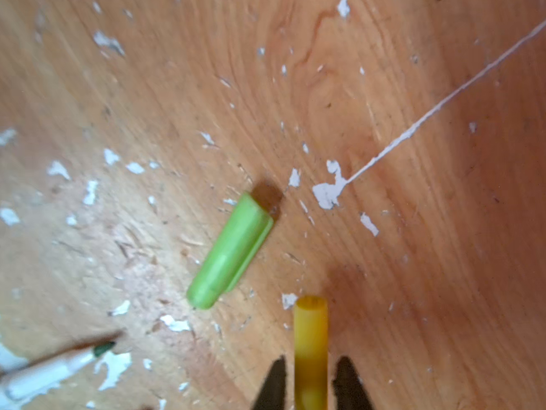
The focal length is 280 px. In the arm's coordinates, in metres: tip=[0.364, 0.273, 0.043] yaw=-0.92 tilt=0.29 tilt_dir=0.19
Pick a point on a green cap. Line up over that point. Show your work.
Green cap: pixel (243, 235)
Spot straight below the gripper: (308, 373)
Error right in the picture ≈ -0.020 m
Error up in the picture ≈ 0.042 m
Picture right, in the arm's axes = (cos(yaw), sin(yaw)) = (cos(-0.92), sin(-0.92)) = (0.606, -0.796)
Picture up, in the arm's axes = (-sin(yaw), cos(yaw)) = (0.796, 0.606)
Move = error right * picture right + error up * picture up = -0.020 * (0.606, -0.796) + 0.042 * (0.796, 0.606) = (0.021, 0.041) m
Target = tip + move = (0.364, 0.273) + (0.021, 0.041) = (0.385, 0.314) m
Distance to move = sqrt(0.021^2 + 0.041^2) = 0.046 m
Lined up already (within 0.02 m)? 0.046 >= 0.02, so no
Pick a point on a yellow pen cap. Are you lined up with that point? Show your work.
Yellow pen cap: pixel (310, 319)
Spot straight below the gripper: (308, 373)
Error right in the picture ≈ 0.001 m
Error up in the picture ≈ 0.021 m
Picture right, in the arm's axes = (cos(yaw), sin(yaw)) = (cos(-0.92), sin(-0.92)) = (0.606, -0.796)
Picture up, in the arm's axes = (-sin(yaw), cos(yaw)) = (0.796, 0.606)
Move = error right * picture right + error up * picture up = 0.001 * (0.606, -0.796) + 0.021 * (0.796, 0.606) = (0.017, 0.012) m
Target = tip + move = (0.364, 0.273) + (0.017, 0.012) = (0.381, 0.285) m
Distance to move = sqrt(0.017^2 + 0.012^2) = 0.021 m
Lined up (within 0.02 m)? 0.021 >= 0.02, so no
